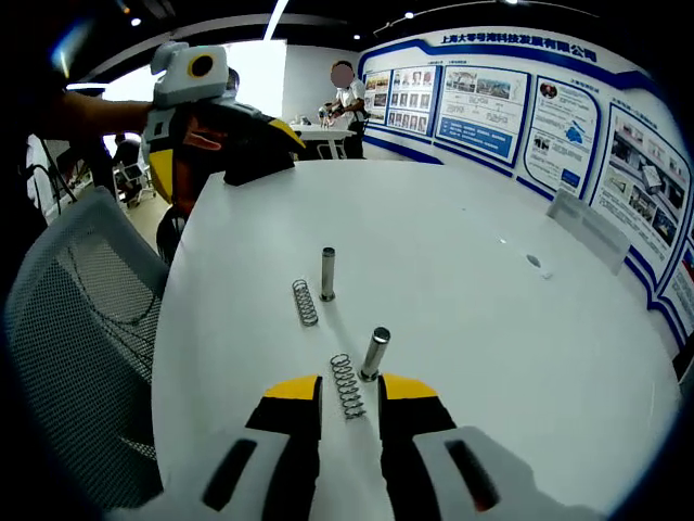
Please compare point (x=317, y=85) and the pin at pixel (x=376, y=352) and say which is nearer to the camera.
The pin at pixel (x=376, y=352).
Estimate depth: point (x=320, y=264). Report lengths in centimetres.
27.8 centimetres.
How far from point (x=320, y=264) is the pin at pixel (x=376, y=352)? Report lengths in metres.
0.160 metres.
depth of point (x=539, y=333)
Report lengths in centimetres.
20.8 centimetres.
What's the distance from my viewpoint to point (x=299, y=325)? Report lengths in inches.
8.1 inches.
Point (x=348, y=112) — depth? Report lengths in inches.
86.5 inches.
